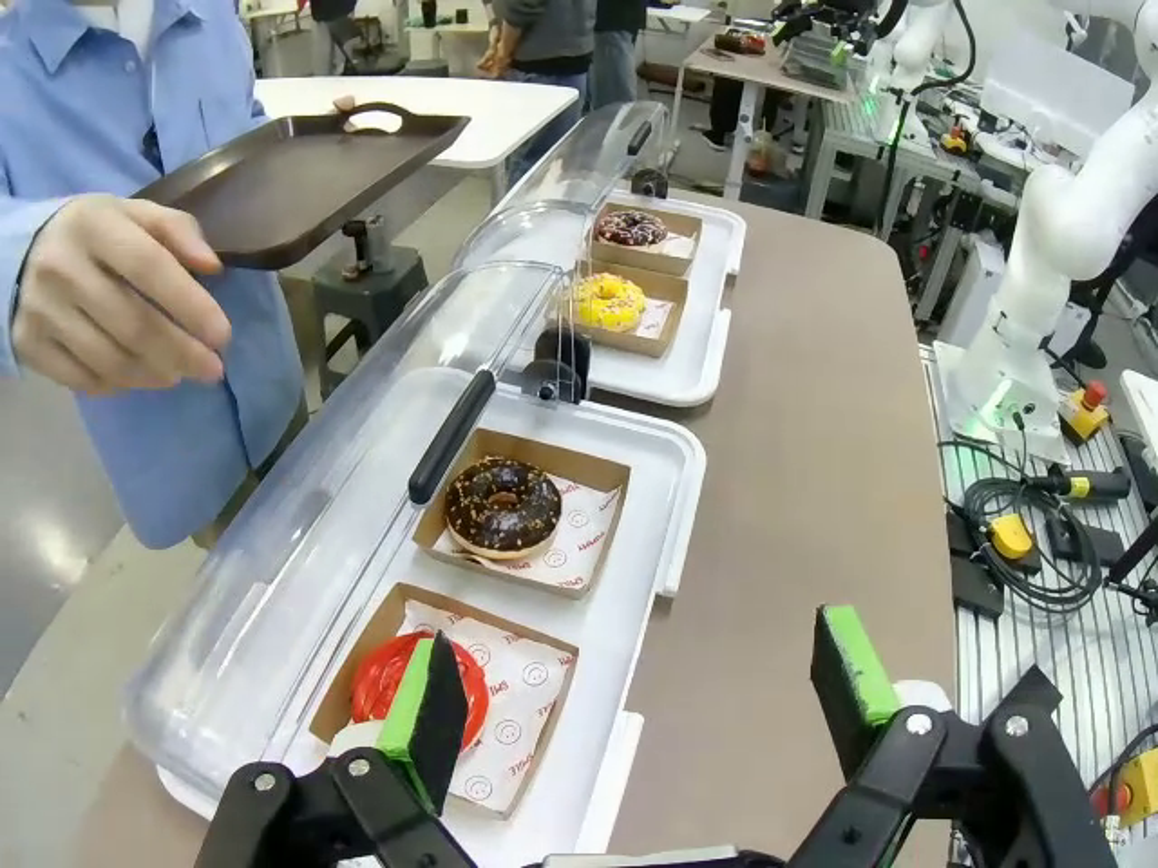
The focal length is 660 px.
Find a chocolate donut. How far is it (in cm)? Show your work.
Pixel: (503, 505)
Endpoints: (446, 509), (560, 509)
Apparent span = 560 − 446 = 114 px
Physical span ≈ 9.0 cm
Depth = focal length × physical span / apparent span = 660 × 9.0 / 114 = 52.1 cm
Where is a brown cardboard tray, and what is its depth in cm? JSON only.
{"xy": [384, 624], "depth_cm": 44.3}
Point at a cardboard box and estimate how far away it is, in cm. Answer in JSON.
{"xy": [601, 474], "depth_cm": 55.7}
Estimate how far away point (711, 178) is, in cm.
322.6
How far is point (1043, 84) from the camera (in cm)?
168.5
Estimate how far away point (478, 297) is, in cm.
45.5
